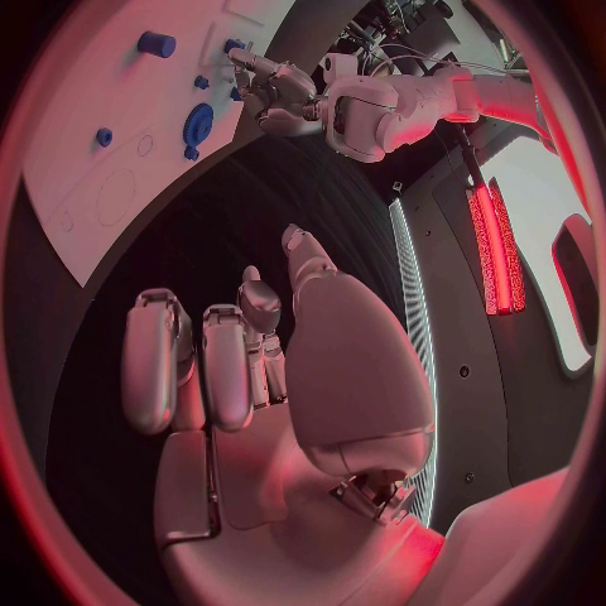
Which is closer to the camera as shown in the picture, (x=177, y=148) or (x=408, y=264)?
(x=177, y=148)

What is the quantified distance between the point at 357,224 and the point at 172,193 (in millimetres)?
1506

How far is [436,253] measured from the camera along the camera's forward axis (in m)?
1.537

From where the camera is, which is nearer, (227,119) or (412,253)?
(227,119)

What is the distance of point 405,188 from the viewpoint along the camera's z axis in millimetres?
2435

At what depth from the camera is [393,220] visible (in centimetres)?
247.4

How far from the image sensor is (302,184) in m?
1.058

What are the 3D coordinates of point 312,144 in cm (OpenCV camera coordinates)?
(14.4, -128.2, 144.8)

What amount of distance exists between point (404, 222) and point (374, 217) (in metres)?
0.777

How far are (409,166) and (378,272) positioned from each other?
82.80 inches

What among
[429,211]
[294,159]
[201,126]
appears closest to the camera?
[201,126]

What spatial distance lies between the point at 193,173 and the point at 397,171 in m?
3.170

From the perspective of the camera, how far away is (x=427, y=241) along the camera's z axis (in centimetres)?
170.5

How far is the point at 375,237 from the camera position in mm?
1666

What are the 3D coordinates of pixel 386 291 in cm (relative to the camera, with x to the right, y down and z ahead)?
(82.5, -8.4, 146.4)

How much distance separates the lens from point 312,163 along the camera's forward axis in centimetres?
127.2

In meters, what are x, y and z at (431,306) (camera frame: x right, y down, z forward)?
(1.310, 0.030, 1.385)

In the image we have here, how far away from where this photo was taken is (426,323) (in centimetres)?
137.5

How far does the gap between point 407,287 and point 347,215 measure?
1.008 metres

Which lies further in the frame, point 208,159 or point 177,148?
point 208,159

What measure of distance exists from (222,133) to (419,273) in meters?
2.070

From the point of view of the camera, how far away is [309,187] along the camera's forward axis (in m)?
1.108

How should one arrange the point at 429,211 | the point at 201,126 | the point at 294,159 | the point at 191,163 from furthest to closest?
the point at 429,211 > the point at 294,159 > the point at 191,163 > the point at 201,126
